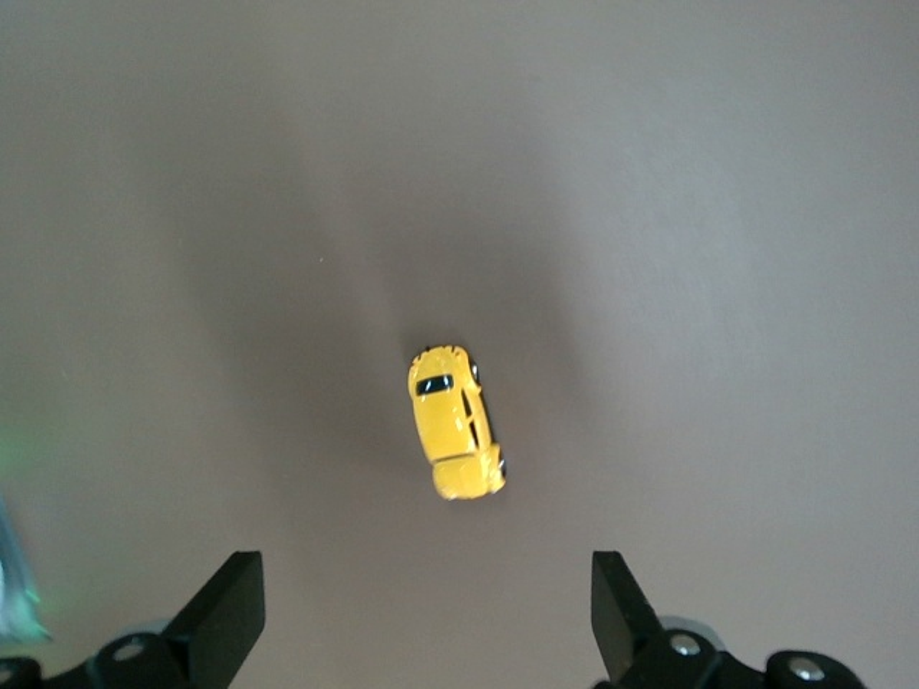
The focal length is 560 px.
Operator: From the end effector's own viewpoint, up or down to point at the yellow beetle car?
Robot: Up
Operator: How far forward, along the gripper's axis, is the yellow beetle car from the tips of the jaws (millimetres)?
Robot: 197mm
